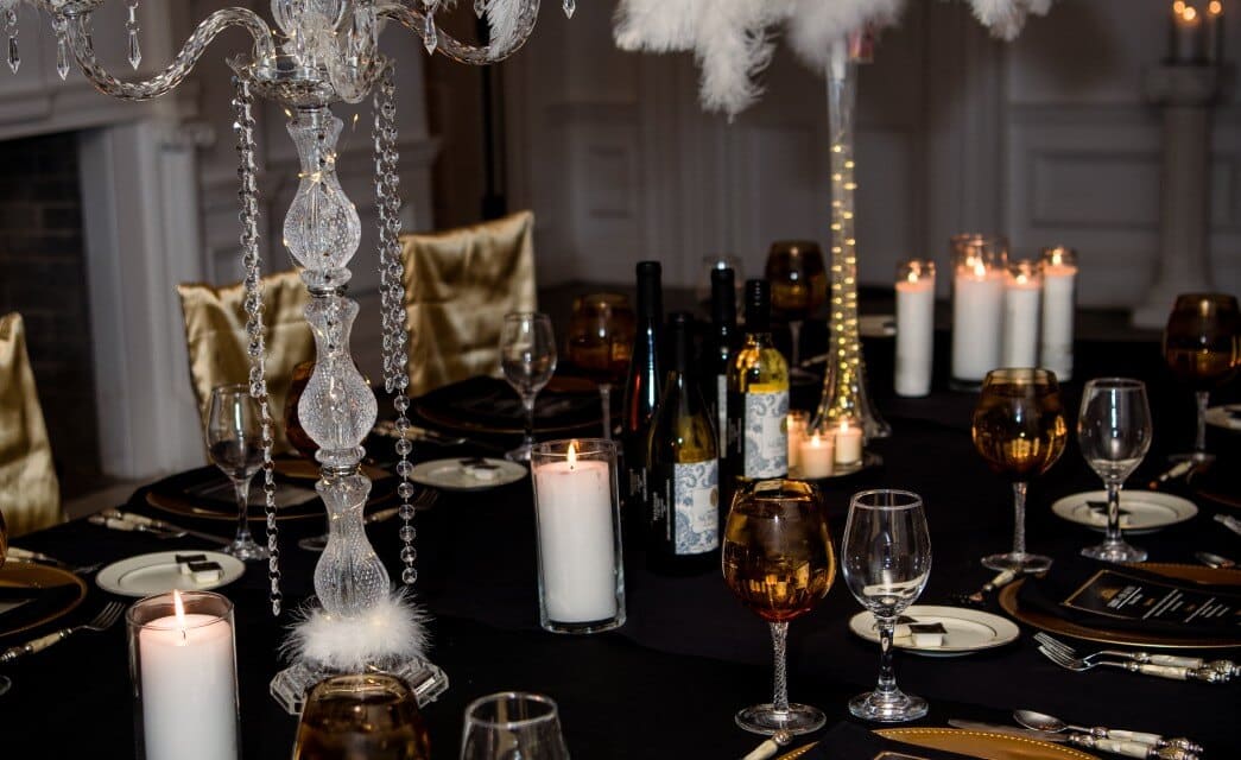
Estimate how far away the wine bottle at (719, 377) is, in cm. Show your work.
Edge pixels: (732, 268), (719, 458)
Real size ≈ 21.5 cm
Size in pixels = √((732 − 719)² + (458 − 268)²) = 190 px
Focal length ≈ 1620 px
Distance from the camera = focal length × real size / size in pixels = 1620 × 21.5 / 190 = 183.3 cm
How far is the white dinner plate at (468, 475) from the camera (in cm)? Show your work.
Edge pixels: (411, 474), (527, 474)
Real size ≈ 13.9 cm
Size in pixels = 527 − 411 = 116 px
Distance from the camera = focal length × real size / size in pixels = 1620 × 13.9 / 116 = 194.1 cm
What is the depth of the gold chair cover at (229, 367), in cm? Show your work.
Edge pixels: (278, 272), (278, 452)
Real size ≈ 26.3 cm
Size in pixels = 452 − 272 = 180 px
Distance from the camera = focal length × real size / size in pixels = 1620 × 26.3 / 180 = 236.7 cm
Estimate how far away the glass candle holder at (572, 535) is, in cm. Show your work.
Edge pixels: (572, 439), (583, 633)
Real size ≈ 16.9 cm
Size in pixels = √((583 − 572)² + (633 − 439)²) = 194 px
Distance from the camera = focal length × real size / size in pixels = 1620 × 16.9 / 194 = 141.1 cm
